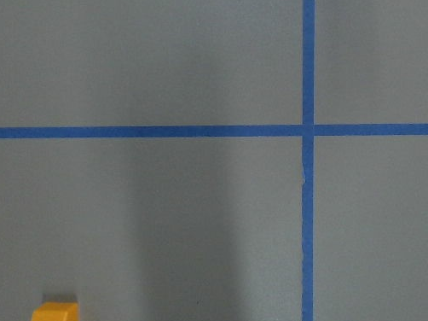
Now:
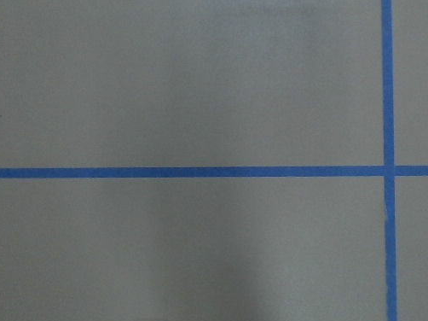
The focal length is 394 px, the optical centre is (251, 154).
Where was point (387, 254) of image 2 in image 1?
[304, 220]
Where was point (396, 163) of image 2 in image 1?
[314, 122]
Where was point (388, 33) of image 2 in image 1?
out of view
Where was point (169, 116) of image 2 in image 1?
[69, 70]
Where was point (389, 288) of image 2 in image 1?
[305, 255]
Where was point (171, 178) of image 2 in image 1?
[74, 138]
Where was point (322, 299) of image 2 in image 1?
[235, 266]
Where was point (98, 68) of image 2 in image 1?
out of view
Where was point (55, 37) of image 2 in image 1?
out of view
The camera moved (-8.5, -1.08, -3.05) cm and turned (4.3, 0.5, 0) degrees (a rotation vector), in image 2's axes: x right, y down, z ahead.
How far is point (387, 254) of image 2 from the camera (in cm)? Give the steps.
In image 1: (304, 220)
Lens distortion: small
Without the rotation = (304, 220) rotated by (-4.3, -0.5, 0) degrees = (301, 251)
Parallax in x = 301 − 387 = -86 px
Pixels from centre = 301 − 251 = 50 px
Depth = (focal length × move right − pixels from centre × move ahead) ÷ parallax = (394 × (-8.5) − 50 × (-3.05)) ÷ (-86) = (-3349 − (-152.5)) ÷ (-86) = -3196.5 ÷ (-86) = 37.2 cm
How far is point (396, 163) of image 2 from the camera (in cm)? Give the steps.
In image 1: (314, 122)
Lens distortion: small
Without the rotation = (314, 122) rotated by (-4.3, -0.5, 0) degrees = (310, 152)
Parallax in x = 310 − 396 = -86 px
Pixels from centre = 310 − 251 = 59 px
Depth = (focal length × move right − pixels from centre × move ahead) ÷ parallax = (394 × (-8.5) − 59 × (-3.05)) ÷ (-86) = (-3349 − (-179.95)) ÷ (-86) = -3169.05 ÷ (-86) = 36.8 cm
